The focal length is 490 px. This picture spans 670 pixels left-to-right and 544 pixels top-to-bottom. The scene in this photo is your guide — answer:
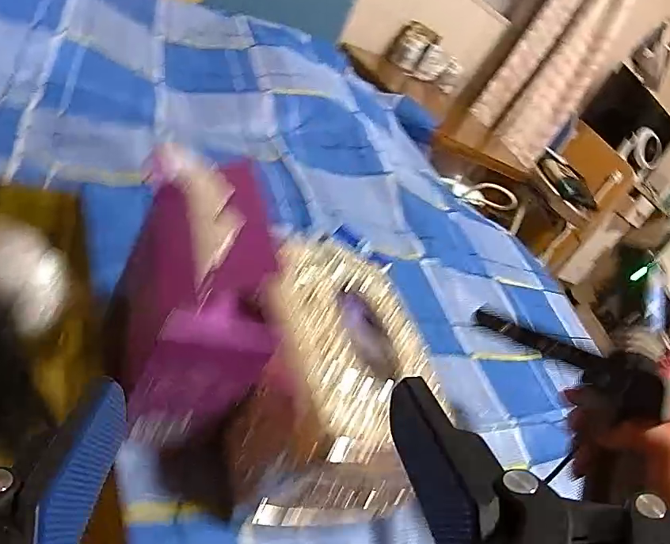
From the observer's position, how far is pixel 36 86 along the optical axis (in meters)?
0.489

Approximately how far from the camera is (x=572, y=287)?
8.524 feet

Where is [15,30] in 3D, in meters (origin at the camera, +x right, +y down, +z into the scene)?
(-0.411, -0.322, 0.483)

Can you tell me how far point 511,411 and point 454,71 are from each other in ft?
4.634

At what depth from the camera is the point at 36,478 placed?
0.069 metres

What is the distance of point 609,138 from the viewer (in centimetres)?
227.9

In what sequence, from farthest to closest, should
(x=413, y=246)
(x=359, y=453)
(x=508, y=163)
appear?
(x=508, y=163) → (x=413, y=246) → (x=359, y=453)

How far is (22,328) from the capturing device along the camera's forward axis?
0.780ft

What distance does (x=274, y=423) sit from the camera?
0.237m

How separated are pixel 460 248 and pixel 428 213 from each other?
7.6cm

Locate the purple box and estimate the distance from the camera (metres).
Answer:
(203, 279), 0.206 metres

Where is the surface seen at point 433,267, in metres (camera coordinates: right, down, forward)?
(0.135, -0.006, 0.658)

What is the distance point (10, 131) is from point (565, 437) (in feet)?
2.368

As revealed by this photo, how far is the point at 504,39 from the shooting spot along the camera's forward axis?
5.570 ft

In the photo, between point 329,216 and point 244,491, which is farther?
point 329,216

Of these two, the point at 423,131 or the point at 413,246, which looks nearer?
the point at 413,246

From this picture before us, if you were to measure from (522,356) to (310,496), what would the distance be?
48.0 cm

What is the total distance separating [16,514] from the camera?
61mm
